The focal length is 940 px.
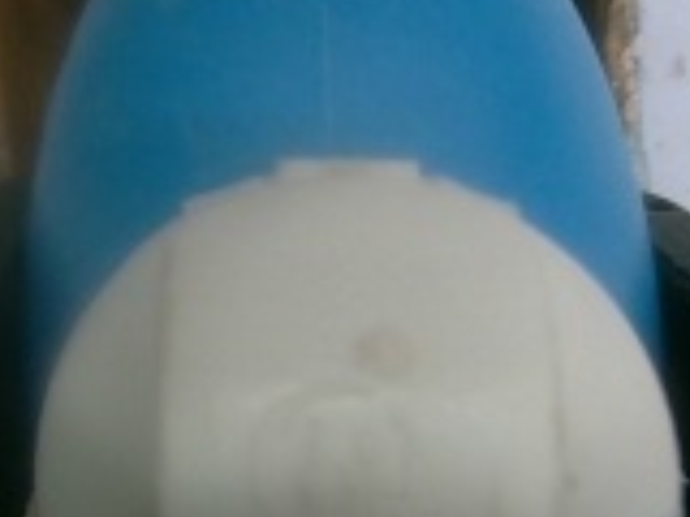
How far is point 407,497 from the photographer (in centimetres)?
5.7

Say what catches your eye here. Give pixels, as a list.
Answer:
- white cap (351, 342)

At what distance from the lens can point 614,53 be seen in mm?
130

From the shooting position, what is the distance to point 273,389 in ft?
0.19

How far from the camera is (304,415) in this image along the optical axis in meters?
0.06

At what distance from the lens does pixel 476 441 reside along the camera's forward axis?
0.06m

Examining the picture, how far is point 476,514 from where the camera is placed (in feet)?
0.19

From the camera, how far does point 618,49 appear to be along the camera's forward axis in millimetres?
130
